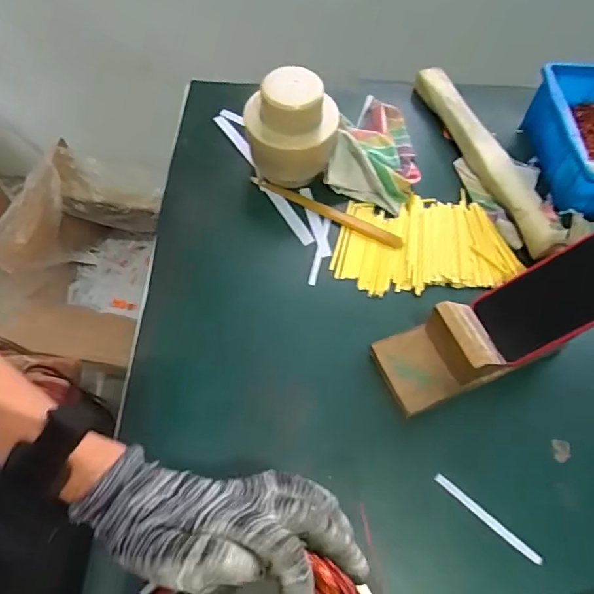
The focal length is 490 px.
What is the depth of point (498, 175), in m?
0.645
